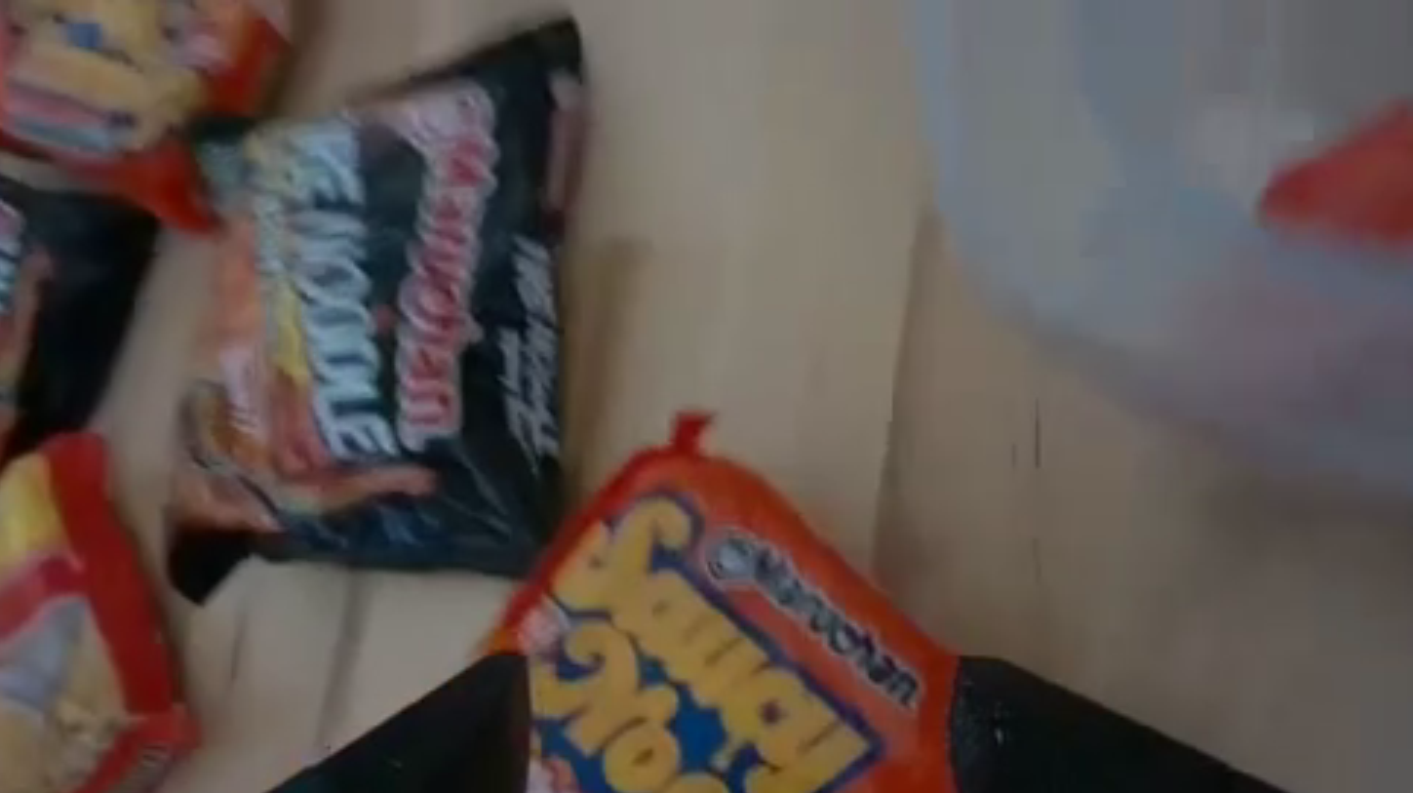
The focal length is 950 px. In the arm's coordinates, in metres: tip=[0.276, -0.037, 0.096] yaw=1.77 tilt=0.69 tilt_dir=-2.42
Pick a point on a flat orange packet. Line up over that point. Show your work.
Flat orange packet: pixel (729, 768)
Going straight down, the gripper lands at: (864, 723)
Offset right in the image ≈ -0.025 m
Offset up in the image ≈ -0.008 m
Image right, in the arm's axes = (cos(yaw), sin(yaw)) = (cos(1.77), sin(1.77)) = (-0.198, 0.980)
Image up, in the arm's axes = (-sin(yaw), cos(yaw)) = (-0.980, -0.198)
Move = offset right × image right + offset up × image up = -0.025 × (-0.198, 0.980) + (-0.008) × (-0.980, -0.198) = (0.013, -0.023) m
Goal = tip + move = (0.276, -0.037) + (0.013, -0.023) = (0.289, -0.060) m
Length of the move = √(0.013² + (-0.023)²) = 0.026 m
Lined up before moving (within 0.02 m)? 0.026 ≥ 0.02, so no
